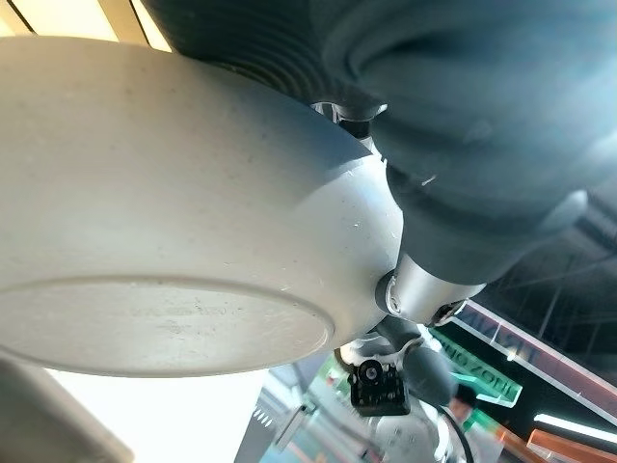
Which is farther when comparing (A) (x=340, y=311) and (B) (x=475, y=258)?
(A) (x=340, y=311)

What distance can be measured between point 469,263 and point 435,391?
0.594 ft

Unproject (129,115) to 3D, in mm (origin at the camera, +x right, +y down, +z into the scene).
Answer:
(-40, -29, 65)

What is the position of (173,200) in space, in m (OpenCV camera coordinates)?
(-0.033, -0.012, 0.071)

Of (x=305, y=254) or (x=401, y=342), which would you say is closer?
(x=305, y=254)

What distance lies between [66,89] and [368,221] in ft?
0.27

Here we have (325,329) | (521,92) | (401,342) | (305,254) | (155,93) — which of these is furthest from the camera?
(401,342)

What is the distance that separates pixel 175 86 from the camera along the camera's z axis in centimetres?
6.7

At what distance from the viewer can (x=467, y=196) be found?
2.42 inches

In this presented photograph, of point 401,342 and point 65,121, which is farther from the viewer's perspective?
point 401,342

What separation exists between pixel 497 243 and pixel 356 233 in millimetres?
41

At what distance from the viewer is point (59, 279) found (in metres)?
0.08

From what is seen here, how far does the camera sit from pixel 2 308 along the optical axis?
8.8cm

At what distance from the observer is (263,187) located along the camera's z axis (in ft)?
0.26

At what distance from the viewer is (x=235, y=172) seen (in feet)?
0.24

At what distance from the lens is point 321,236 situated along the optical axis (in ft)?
0.30

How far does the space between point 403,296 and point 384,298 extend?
19 millimetres

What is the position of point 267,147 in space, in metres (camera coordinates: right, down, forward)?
(-0.012, -0.026, 0.076)

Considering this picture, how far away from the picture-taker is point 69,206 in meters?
0.07

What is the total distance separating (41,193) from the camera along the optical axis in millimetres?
66

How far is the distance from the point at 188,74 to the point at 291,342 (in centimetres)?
11.4

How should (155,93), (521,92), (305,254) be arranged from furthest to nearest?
(305,254), (155,93), (521,92)

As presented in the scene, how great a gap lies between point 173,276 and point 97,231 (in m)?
0.02
